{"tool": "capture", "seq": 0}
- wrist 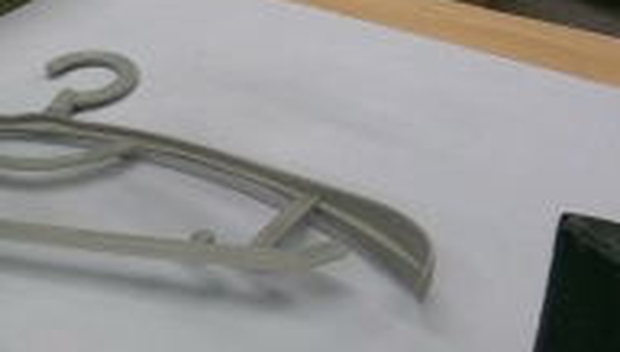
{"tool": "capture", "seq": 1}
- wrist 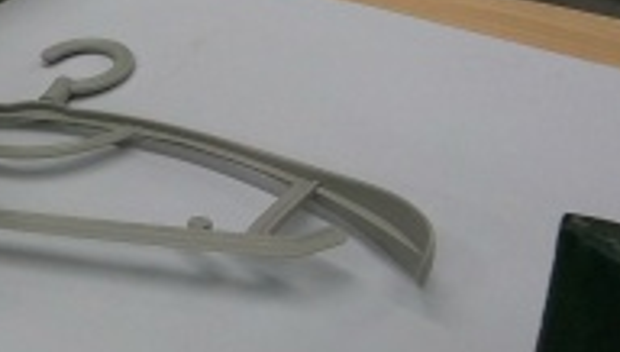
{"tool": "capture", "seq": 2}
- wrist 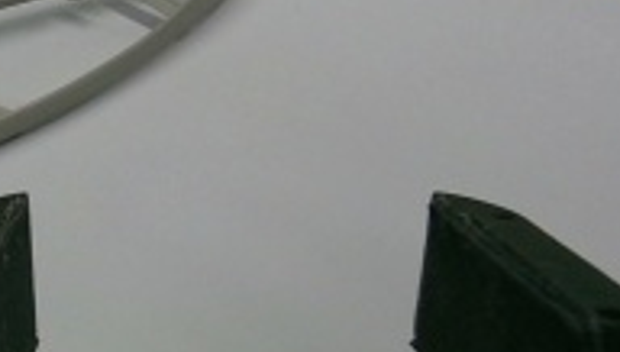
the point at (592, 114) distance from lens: 12 inches.
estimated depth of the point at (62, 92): 11 inches.
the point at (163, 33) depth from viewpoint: 13 inches.
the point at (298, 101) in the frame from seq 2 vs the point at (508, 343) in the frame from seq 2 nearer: The point at (508, 343) in the frame from seq 2.
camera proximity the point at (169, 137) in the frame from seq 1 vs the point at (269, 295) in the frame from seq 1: The point at (269, 295) in the frame from seq 1.
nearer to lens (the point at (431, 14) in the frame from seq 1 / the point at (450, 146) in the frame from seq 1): The point at (450, 146) in the frame from seq 1.
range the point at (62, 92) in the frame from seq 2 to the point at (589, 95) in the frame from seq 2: 9 inches.
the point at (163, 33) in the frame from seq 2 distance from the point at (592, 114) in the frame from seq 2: 7 inches.
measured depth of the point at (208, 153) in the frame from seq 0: 14 inches.
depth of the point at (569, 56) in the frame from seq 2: 13 inches.
